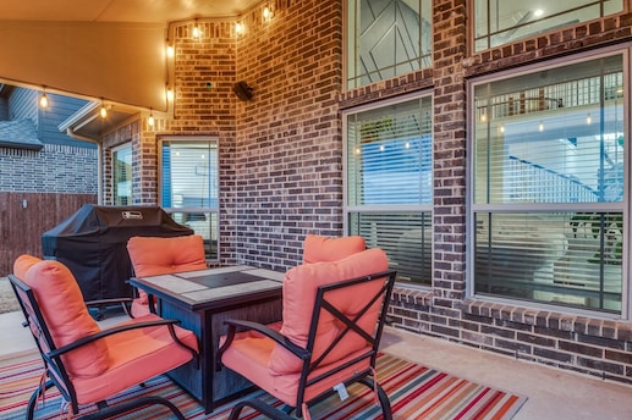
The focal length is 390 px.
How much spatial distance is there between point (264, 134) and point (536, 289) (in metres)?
3.70

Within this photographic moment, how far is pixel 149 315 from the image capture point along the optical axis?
9.44 feet

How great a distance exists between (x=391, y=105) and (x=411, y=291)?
196cm

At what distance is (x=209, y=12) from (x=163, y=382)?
488 centimetres

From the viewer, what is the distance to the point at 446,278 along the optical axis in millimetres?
3621

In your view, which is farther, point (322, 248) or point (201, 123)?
point (201, 123)

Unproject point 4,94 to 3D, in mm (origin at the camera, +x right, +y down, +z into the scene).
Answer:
(-9260, -3424, 11286)

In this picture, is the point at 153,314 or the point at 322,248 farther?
the point at 322,248

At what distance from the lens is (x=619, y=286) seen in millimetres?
2901

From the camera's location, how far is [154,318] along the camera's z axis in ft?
9.16

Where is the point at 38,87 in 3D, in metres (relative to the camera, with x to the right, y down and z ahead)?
(-3.29, -1.45, 4.52)

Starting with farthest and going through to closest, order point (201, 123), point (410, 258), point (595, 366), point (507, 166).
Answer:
1. point (201, 123)
2. point (410, 258)
3. point (507, 166)
4. point (595, 366)

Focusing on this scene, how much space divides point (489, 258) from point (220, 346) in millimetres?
2475

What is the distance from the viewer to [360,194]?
4.50m

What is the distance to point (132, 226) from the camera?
4.59 meters

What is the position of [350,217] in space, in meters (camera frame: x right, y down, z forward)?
(0.40, 0.10, 4.56)

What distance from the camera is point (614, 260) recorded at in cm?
292

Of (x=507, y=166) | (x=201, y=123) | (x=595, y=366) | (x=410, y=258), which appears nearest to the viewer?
(x=595, y=366)

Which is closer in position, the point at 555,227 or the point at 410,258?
the point at 555,227

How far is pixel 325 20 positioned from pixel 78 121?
16.3 feet

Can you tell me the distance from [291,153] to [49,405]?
3.54 metres

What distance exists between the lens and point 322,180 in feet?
15.2

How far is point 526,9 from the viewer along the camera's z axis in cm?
337
